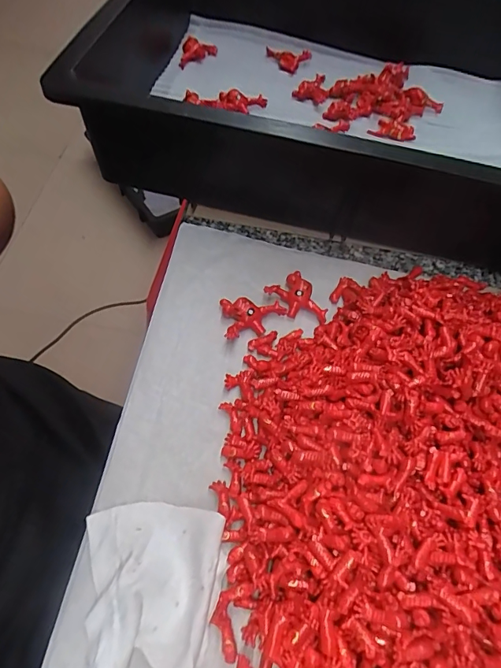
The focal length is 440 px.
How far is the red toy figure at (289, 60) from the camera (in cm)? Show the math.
Endpoints: (266, 54), (311, 57)
Real size ≈ 4.9 cm
Size in the image = √((311 − 266)² + (57 − 54)²) = 45 px
Depth = focal length × real size / size in the image = 440 × 4.9 / 45 = 47.9 cm
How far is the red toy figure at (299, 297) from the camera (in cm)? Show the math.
Endpoints: (264, 287), (325, 321)
Real size ≈ 5.2 cm
Size in the image = √((325 − 264)² + (321 − 287)²) = 70 px
Depth = focal length × real size / size in the image = 440 × 5.2 / 70 = 32.7 cm
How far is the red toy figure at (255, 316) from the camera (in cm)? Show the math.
Endpoints: (225, 318), (286, 308)
Real size ≈ 4.4 cm
Size in the image = √((286 − 225)² + (318 − 308)²) = 62 px
Depth = focal length × real size / size in the image = 440 × 4.4 / 62 = 31.2 cm
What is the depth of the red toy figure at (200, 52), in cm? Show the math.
Endpoints: (182, 52), (217, 52)
Real size ≈ 3.7 cm
Size in the image = 217 − 182 = 35 px
Depth = focal length × real size / size in the image = 440 × 3.7 / 35 = 46.5 cm
